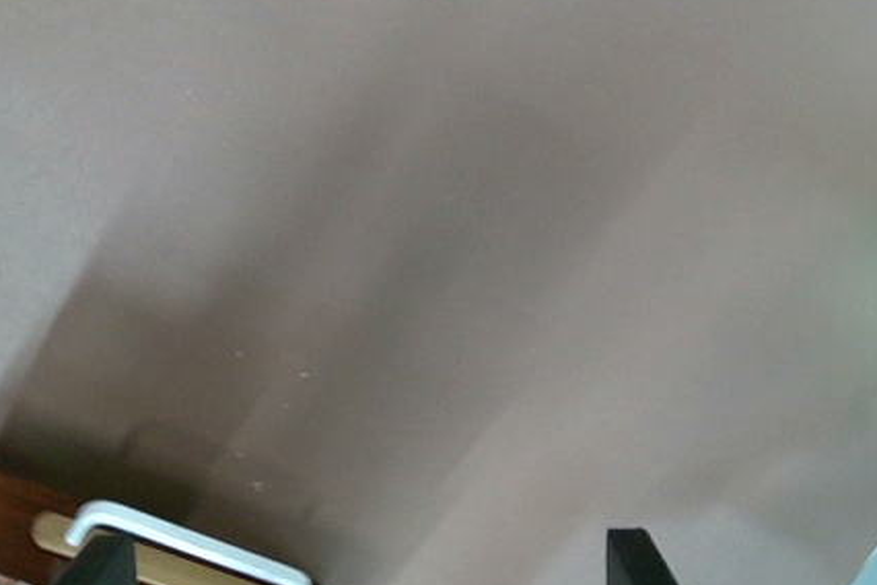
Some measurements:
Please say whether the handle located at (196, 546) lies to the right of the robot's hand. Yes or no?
No.
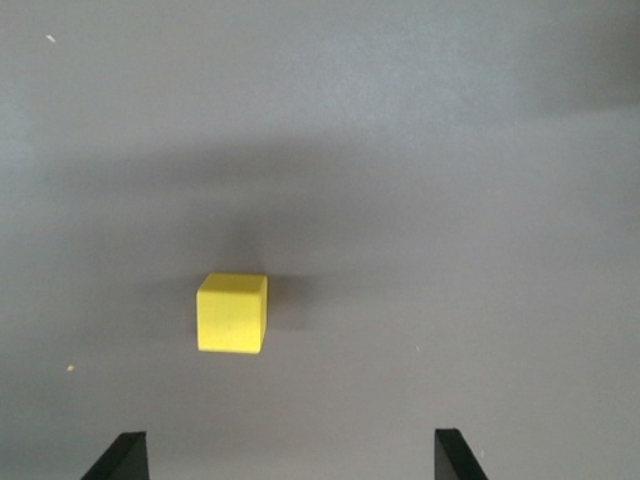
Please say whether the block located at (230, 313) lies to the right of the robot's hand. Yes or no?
No.
